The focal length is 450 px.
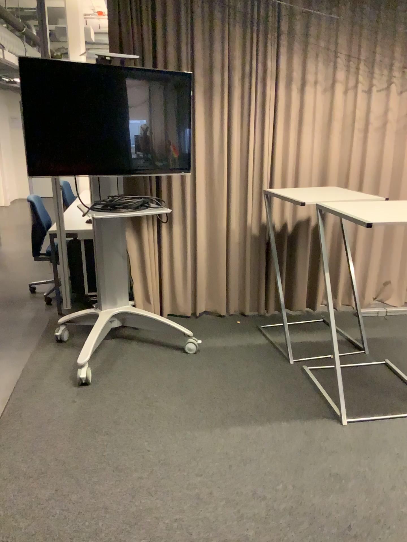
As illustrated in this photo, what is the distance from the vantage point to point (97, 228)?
3227 millimetres

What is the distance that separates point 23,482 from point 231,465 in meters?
0.93

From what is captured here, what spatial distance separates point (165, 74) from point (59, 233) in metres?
1.50

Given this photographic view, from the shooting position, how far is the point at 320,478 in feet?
6.65

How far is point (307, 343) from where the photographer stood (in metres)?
3.30

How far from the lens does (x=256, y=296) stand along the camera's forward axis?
12.6 feet

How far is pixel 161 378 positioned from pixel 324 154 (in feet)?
6.88

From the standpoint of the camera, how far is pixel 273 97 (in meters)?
3.32

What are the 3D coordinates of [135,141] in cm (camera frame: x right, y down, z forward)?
(-43, -80, 292)

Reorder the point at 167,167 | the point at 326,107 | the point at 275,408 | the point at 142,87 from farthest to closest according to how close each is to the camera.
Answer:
the point at 326,107 → the point at 167,167 → the point at 142,87 → the point at 275,408

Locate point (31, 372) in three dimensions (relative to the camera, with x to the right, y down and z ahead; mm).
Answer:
(-1096, 691, 2893)

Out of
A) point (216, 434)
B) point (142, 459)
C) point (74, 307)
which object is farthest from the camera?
point (74, 307)

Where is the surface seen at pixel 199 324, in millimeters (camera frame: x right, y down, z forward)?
(-27, 476, 3641)

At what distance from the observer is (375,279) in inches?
152

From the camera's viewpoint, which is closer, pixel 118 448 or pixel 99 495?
pixel 99 495

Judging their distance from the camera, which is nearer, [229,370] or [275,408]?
[275,408]

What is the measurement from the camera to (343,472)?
2.07 metres

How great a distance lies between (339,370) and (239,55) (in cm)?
227

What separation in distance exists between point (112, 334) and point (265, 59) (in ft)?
7.60

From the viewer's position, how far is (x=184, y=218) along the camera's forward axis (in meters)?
3.55

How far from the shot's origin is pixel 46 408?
2520 millimetres

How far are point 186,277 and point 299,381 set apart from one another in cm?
130

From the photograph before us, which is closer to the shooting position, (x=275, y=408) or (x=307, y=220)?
(x=275, y=408)
